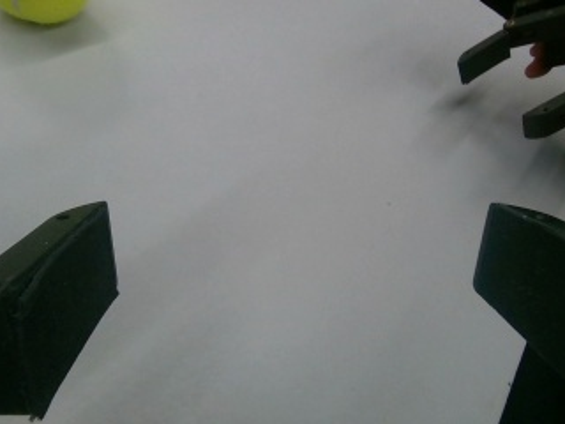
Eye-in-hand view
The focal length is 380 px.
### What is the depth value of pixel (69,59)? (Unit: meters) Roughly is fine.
0.22 m.

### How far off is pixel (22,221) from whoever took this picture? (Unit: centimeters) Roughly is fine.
17 cm.

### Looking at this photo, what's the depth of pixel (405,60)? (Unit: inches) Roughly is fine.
14 in.

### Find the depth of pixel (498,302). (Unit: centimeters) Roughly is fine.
9 cm.

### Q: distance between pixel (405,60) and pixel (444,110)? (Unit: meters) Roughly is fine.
0.06 m.

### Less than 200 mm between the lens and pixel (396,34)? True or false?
False.

